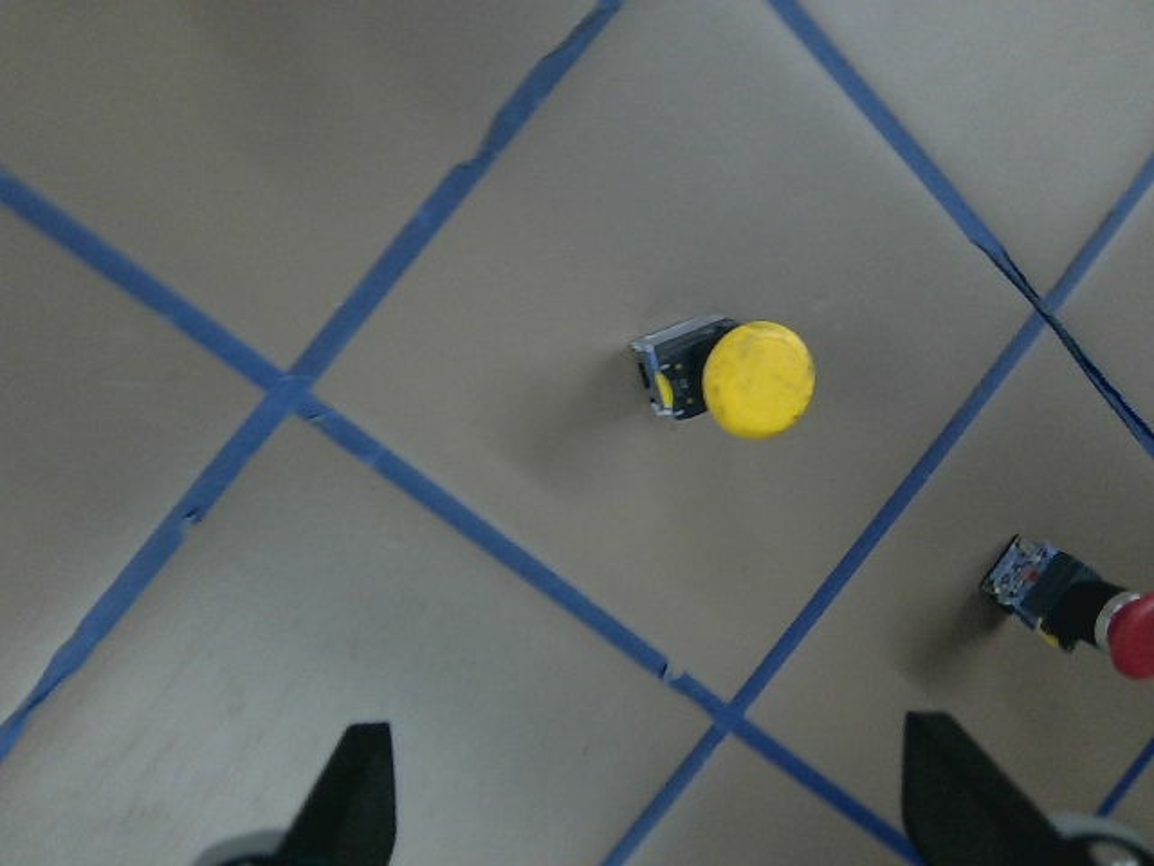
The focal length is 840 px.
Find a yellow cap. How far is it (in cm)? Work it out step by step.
Pixel: (760, 368)
Opposite edges: (759, 322), (759, 437)
Apparent span = 437 − 322 = 115 px
True span ≈ 3.8 cm
Distance from the camera = focal length × true span ÷ apparent span = 840 × 3.8 ÷ 115 = 27.8 cm
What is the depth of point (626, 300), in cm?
33.2
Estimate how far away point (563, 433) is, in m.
0.33
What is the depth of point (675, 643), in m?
0.37
